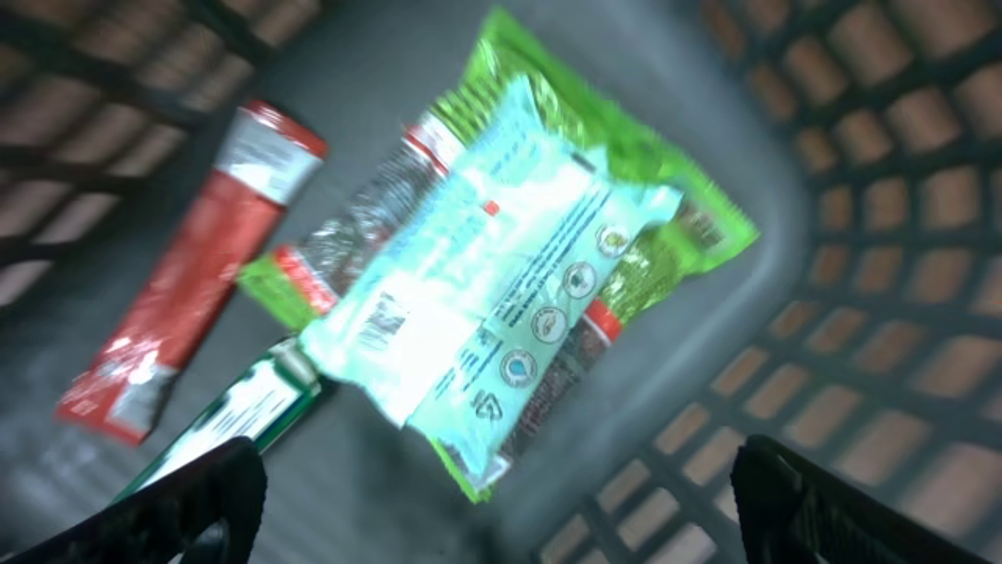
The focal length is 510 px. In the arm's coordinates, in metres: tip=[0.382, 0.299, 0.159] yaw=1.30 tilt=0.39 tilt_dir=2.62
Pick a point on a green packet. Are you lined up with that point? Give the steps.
Green packet: at (255, 409)
Where the gripper would land: (475, 360)
Gap right in the picture ~ -0.083 m
Gap up in the picture ~ -0.023 m
Picture right, in the arm's axes = (cos(yaw), sin(yaw)) = (cos(1.30), sin(1.30)) = (0.267, 0.964)
Picture up, in the arm's axes = (-sin(yaw), cos(yaw)) = (-0.964, 0.267)
Move = gap right * picture right + gap up * picture up = -0.083 * (0.267, 0.964) + (-0.023) * (-0.964, 0.267) = (0.000, -0.086) m
New position = tip + move = (0.382, 0.299) + (0.000, -0.086) = (0.382, 0.213) m
Length of the move = sqrt(0.000**2 + (-0.086)**2) = 0.086 m
Lined up (within 0.02 m)? 0.086 >= 0.02, so no
